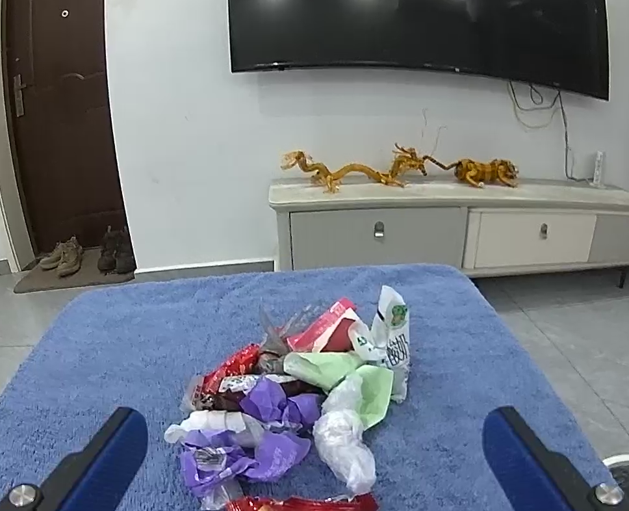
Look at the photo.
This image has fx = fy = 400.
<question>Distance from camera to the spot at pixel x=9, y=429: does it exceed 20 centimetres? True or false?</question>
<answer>true</answer>
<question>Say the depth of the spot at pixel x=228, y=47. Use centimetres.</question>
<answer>125.3 centimetres</answer>
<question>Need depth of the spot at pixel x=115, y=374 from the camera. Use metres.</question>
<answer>0.373 metres</answer>
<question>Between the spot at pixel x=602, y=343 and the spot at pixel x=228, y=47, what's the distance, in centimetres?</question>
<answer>166.6 centimetres</answer>
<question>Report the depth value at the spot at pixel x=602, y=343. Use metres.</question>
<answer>1.109 metres</answer>
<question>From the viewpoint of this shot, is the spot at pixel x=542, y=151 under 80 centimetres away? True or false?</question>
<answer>false</answer>
